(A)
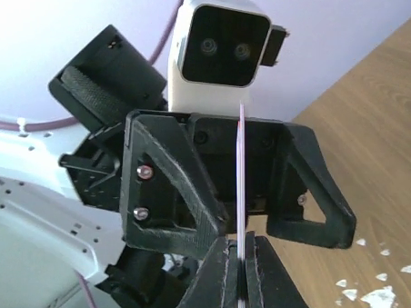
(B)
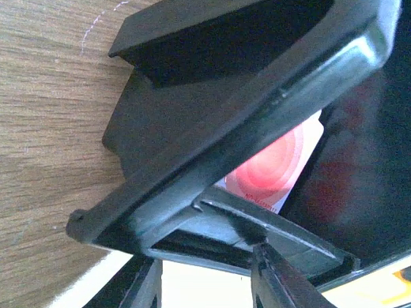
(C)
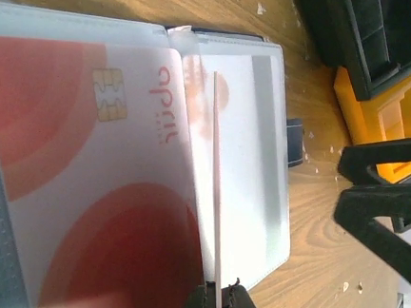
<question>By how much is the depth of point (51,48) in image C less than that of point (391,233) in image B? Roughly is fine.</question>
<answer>53 mm</answer>
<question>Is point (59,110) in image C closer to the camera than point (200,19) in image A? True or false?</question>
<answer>true</answer>
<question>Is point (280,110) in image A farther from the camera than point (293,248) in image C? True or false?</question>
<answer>true</answer>
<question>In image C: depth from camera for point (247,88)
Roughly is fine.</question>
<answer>128 mm</answer>
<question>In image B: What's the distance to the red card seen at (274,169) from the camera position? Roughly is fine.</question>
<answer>137 mm</answer>
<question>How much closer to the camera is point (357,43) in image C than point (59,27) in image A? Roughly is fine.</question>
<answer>443 mm</answer>
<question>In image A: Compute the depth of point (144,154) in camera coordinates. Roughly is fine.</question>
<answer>168 mm</answer>
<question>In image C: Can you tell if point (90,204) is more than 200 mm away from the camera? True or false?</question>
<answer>false</answer>
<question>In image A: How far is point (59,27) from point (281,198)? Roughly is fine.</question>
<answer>599 mm</answer>
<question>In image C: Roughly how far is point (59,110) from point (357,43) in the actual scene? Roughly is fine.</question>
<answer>181 mm</answer>
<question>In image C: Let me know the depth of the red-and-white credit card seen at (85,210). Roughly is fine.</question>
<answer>79 mm</answer>
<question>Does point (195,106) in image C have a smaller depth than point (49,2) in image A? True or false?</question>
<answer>true</answer>
